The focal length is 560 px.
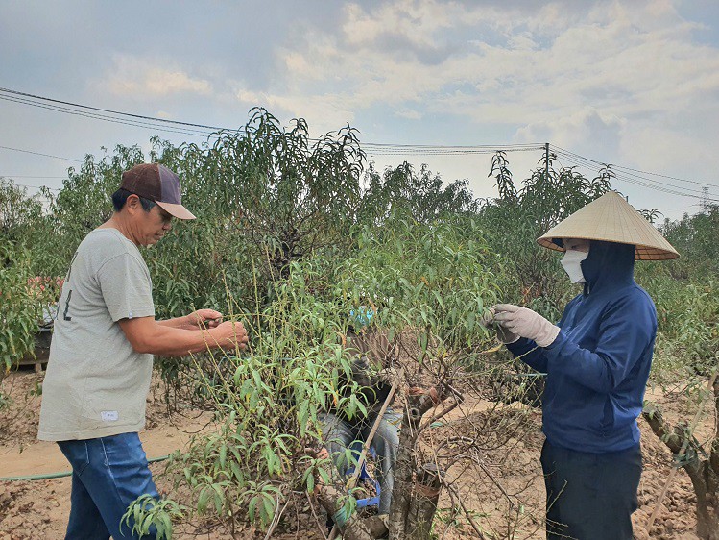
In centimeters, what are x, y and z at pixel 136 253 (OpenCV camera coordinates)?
(-80, -6, 203)

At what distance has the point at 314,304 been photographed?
7.42 ft

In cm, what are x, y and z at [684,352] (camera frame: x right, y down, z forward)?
(232, 58, 400)

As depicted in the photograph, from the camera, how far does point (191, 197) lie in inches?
155

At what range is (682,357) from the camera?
401cm

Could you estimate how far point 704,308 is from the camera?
169 inches

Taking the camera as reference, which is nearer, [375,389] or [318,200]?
[375,389]

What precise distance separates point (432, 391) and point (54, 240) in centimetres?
761

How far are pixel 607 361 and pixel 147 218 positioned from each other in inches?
71.5

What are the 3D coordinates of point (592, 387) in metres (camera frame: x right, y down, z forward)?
(0.89, 0.45, 2.15)

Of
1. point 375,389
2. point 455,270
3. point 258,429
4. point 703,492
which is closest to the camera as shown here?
point 258,429

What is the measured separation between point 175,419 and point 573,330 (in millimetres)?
4813

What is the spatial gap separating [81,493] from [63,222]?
7.69 meters

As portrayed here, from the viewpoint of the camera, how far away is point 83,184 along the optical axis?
853 centimetres

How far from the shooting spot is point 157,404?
255 inches

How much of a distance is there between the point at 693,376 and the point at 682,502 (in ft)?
4.09

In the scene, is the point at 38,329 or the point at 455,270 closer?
the point at 455,270

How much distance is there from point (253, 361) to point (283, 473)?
47cm

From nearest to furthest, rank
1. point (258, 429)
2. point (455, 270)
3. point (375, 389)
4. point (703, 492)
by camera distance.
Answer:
point (258, 429)
point (455, 270)
point (375, 389)
point (703, 492)

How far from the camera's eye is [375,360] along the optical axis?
251 centimetres

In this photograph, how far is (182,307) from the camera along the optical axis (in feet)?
12.7

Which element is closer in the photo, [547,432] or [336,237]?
[547,432]

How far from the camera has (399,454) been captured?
2404 mm
